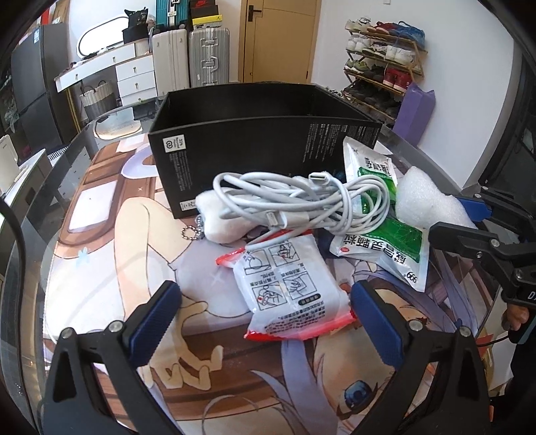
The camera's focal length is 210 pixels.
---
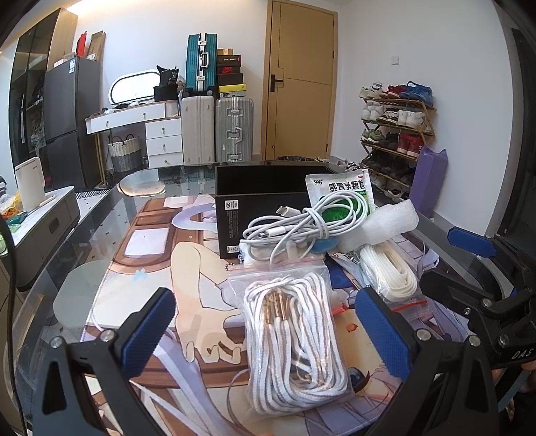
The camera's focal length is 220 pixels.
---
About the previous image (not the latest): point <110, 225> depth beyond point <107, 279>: 0.030 metres.
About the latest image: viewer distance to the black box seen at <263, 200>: 0.204 metres.
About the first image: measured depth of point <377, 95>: 1.254 metres.
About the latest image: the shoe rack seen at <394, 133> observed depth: 1.495 metres.
